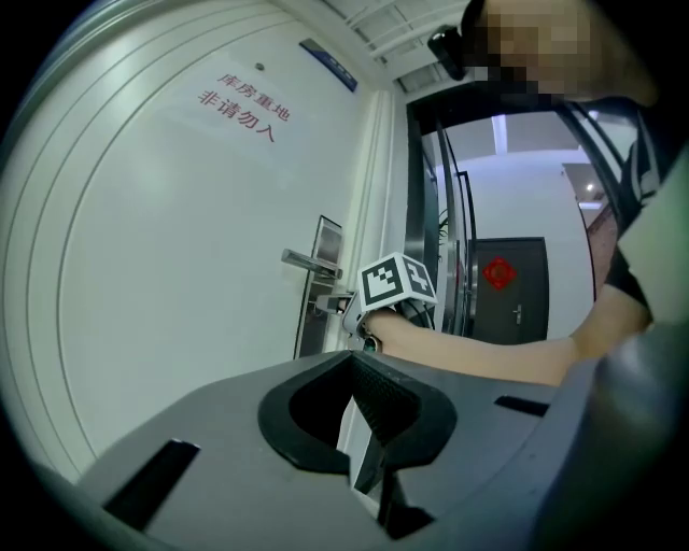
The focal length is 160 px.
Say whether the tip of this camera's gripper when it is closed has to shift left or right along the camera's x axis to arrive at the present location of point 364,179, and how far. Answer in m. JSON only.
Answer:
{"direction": "right", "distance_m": 0.047}

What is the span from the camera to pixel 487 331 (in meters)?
2.44

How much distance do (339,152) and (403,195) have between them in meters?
0.35

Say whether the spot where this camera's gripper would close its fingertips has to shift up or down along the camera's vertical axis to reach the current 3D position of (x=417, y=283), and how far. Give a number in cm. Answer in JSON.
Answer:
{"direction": "up", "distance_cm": 4.1}

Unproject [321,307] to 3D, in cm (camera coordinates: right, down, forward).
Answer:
(-4.5, 6.2, 29.2)

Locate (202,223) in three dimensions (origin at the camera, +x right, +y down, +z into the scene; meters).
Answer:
(-0.223, -0.079, 0.199)

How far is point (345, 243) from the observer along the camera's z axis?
41.5cm

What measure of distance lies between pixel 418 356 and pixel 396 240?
0.46 metres

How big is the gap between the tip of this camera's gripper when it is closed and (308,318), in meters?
0.24

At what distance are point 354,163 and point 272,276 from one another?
42.3cm

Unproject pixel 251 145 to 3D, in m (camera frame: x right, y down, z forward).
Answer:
(-0.183, -0.247, 0.239)

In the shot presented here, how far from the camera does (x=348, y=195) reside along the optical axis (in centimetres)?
43.2

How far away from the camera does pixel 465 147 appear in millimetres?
2970

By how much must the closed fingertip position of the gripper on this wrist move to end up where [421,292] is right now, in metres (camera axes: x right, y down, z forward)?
(0.085, -0.030, 0.080)

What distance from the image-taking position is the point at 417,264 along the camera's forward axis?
22.0 centimetres

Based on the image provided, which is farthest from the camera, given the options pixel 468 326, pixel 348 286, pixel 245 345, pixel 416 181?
pixel 468 326

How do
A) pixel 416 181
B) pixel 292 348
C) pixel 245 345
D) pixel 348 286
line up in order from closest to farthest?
pixel 245 345, pixel 292 348, pixel 348 286, pixel 416 181

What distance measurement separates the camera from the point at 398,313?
0.731 feet

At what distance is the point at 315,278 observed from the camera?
0.35 meters

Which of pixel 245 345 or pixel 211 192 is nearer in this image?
pixel 211 192

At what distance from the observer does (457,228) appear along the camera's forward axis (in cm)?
56.9

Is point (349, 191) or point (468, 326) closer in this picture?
point (349, 191)

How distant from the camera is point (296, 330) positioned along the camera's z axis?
0.32 m

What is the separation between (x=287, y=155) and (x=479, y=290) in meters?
3.74

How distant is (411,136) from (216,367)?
131.0 cm

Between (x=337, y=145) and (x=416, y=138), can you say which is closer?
(x=337, y=145)

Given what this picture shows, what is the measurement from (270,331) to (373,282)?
21.7 cm
